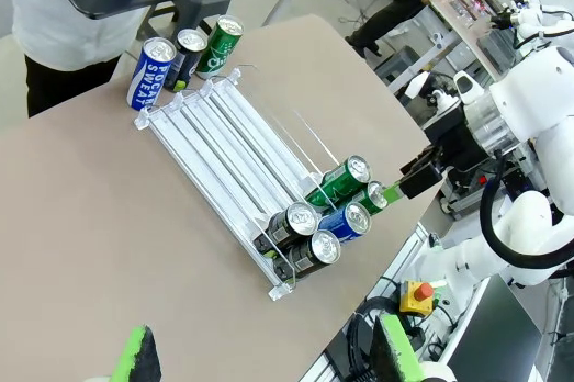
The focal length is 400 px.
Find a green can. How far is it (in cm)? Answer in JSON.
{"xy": [370, 198], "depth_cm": 61.0}
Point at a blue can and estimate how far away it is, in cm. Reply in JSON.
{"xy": [350, 221], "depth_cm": 57.6}
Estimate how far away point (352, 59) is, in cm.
100.4
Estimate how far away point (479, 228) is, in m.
2.039
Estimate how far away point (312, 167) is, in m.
0.778
